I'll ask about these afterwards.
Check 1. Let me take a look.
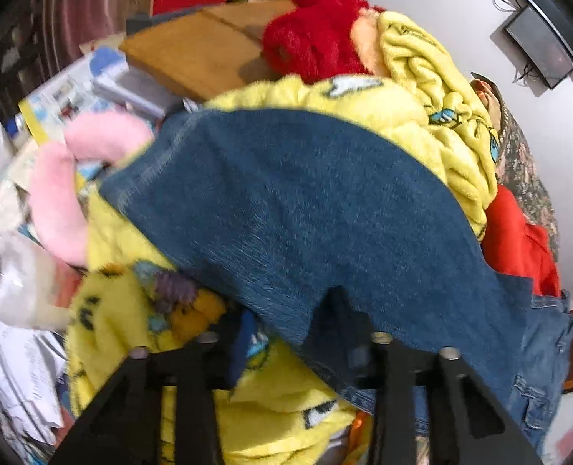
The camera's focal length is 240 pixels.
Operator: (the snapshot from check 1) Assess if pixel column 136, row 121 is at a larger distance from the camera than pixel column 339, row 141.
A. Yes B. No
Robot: A
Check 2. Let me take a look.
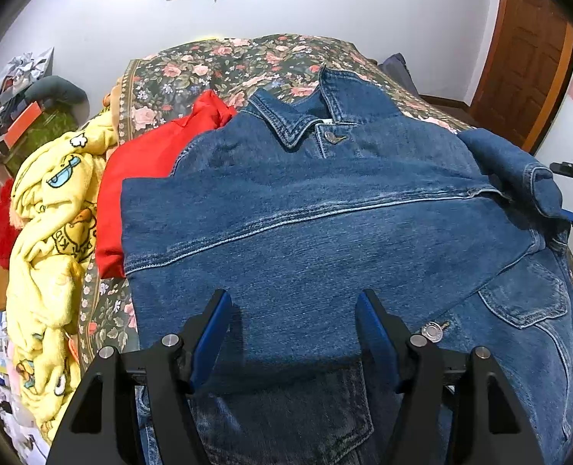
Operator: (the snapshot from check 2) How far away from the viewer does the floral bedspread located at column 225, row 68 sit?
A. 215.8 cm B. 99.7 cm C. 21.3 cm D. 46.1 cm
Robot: D
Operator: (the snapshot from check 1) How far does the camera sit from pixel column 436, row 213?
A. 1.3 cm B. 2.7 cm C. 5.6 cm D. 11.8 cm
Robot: D
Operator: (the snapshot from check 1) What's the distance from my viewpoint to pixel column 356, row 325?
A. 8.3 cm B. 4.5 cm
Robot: A
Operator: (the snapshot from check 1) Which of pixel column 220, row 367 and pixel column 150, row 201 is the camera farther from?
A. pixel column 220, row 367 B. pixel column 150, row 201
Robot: B
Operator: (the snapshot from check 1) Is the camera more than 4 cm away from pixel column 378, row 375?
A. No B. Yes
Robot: B
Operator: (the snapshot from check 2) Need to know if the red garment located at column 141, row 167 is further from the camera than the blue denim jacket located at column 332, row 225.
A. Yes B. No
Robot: A
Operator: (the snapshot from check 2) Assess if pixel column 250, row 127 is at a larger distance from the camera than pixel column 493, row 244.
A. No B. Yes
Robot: B
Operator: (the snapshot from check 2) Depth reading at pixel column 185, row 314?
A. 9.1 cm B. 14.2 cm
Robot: B
